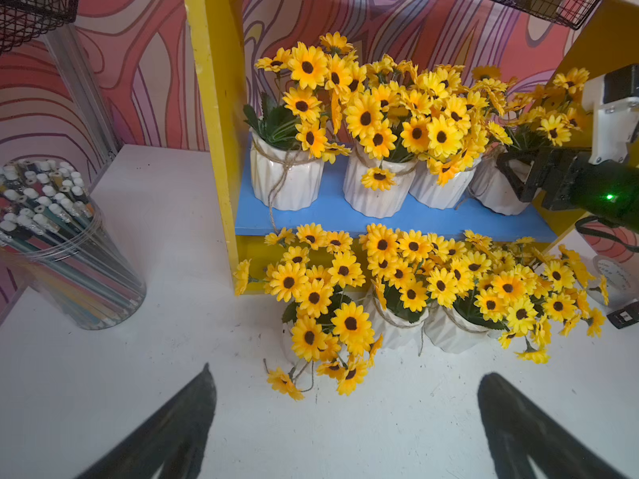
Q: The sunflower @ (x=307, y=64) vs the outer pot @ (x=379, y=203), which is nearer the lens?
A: sunflower
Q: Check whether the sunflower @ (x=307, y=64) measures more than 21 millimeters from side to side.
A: Yes
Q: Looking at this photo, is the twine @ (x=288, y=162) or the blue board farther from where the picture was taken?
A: blue board
